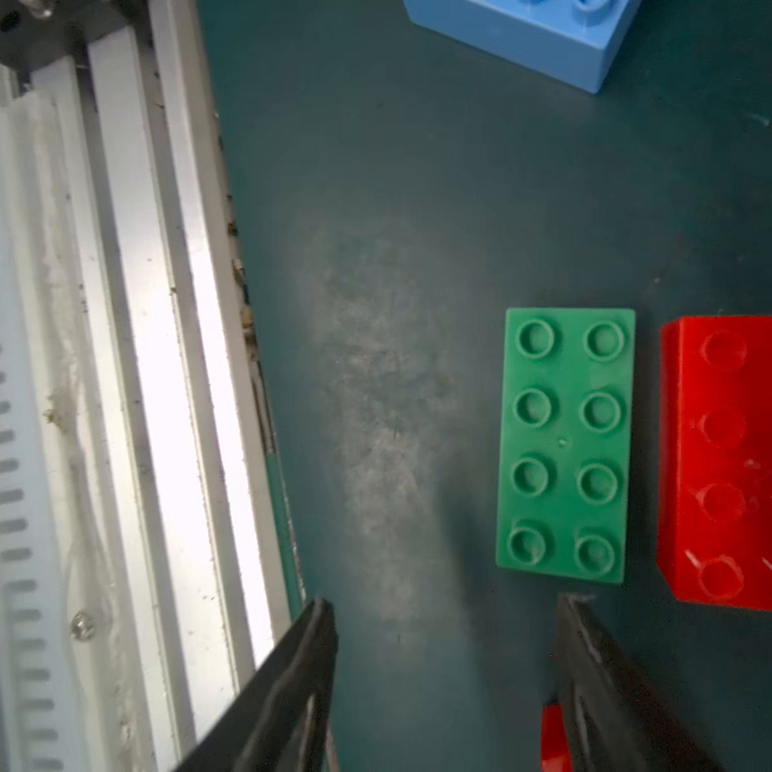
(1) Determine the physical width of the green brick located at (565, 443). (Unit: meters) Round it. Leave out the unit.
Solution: 0.03
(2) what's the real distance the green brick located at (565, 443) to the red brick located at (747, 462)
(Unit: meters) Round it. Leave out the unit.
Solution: 0.04
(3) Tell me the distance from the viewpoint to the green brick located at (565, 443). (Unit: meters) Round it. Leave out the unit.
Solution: 0.11
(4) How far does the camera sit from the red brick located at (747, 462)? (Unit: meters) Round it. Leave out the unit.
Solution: 0.10
